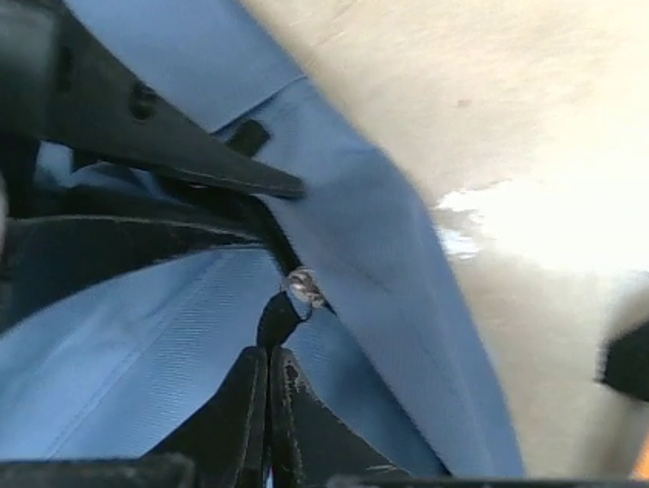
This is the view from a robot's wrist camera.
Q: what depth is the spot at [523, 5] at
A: 228 mm
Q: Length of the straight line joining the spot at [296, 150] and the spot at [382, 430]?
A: 93 mm
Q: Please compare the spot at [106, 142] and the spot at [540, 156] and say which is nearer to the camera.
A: the spot at [106, 142]
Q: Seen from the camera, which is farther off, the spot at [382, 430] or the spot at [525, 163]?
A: the spot at [525, 163]
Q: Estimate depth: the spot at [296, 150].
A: 195 mm
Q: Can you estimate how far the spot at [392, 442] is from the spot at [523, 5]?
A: 161 mm
